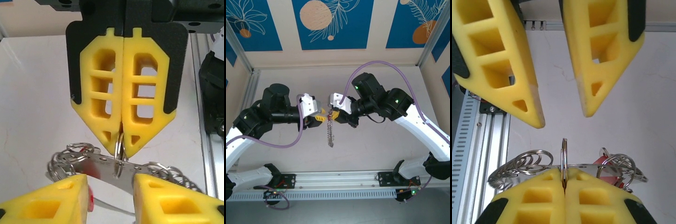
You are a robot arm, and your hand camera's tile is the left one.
[request] How much distance lies between the surface at (113, 110) and the surface at (112, 34), point to point? Reply in plain English.
[reply] Estimated: 0.035 metres.
[request] The surface at (78, 107) — depth? Reply in plain English.
[reply] I'd estimate 0.109 metres.
[request] Determine the distance from the surface at (76, 63) to the flat silver strip at (104, 166). Reply in plain English.
[reply] Estimated: 0.057 metres.
[request] How far from the camera would you say the flat silver strip at (104, 166) is? Reply in plain English.
[reply] 0.121 metres or so.
[request] Please tell me the depth of the surface at (76, 63) as seen from the camera. Reply in plain English.
[reply] Estimated at 0.100 metres.
[request] Distance of the surface at (29, 89) from camera < 1 metre?
[reply] yep
